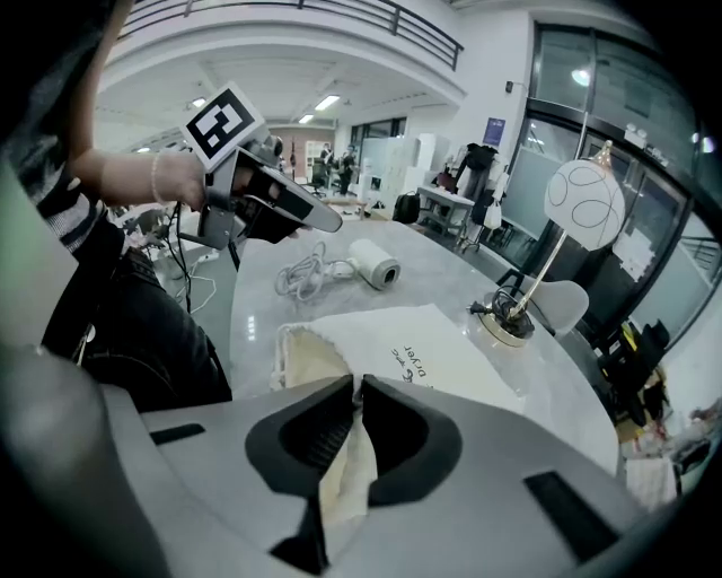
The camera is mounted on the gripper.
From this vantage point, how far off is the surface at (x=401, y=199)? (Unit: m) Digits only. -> 1.95
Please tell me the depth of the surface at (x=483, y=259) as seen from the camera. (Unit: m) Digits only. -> 2.34
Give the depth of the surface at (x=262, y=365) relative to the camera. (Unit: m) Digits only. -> 0.22
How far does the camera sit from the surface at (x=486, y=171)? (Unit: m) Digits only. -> 1.69
